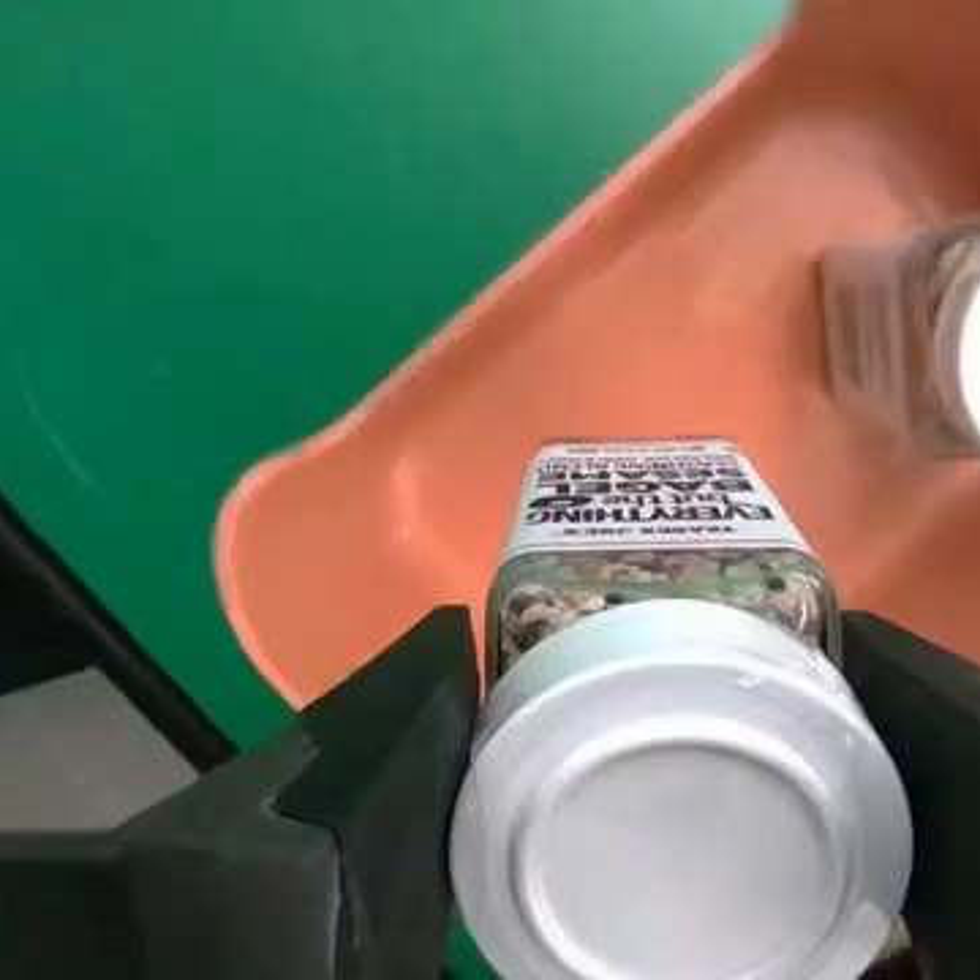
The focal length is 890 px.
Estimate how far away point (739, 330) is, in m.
0.24
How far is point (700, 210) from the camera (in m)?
0.24
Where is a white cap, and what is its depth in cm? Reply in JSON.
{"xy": [681, 842], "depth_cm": 8.0}
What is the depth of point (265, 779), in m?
0.06
